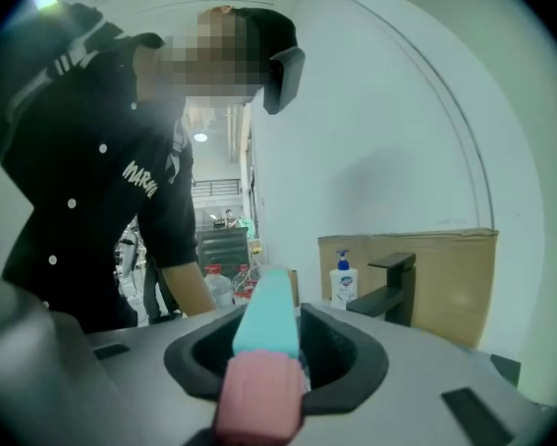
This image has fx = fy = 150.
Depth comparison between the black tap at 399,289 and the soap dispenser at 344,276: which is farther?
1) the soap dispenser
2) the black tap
1

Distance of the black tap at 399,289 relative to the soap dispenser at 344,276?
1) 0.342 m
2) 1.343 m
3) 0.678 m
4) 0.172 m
4

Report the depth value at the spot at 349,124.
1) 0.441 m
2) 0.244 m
1

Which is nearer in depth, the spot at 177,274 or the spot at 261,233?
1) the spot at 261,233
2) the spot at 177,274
2

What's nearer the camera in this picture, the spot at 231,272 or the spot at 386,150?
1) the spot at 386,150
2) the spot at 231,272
1

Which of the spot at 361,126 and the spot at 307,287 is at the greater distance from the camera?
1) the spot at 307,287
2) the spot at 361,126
1

